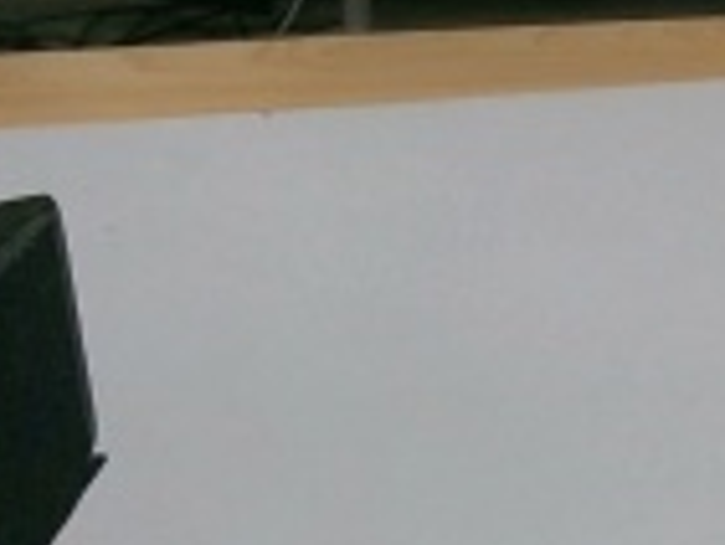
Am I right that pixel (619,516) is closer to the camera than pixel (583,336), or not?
Yep
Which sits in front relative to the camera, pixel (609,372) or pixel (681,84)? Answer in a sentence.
Of pixel (681,84) and pixel (609,372), the one nearer the lens is pixel (609,372).
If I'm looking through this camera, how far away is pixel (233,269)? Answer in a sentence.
From the lens, pixel (233,269) is about 0.328 metres away.
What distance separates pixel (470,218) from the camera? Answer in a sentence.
The range from the camera to pixel (470,218) is 0.351 metres.
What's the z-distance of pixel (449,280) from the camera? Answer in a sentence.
Along the camera's viewing axis, pixel (449,280) is 0.323 metres out.
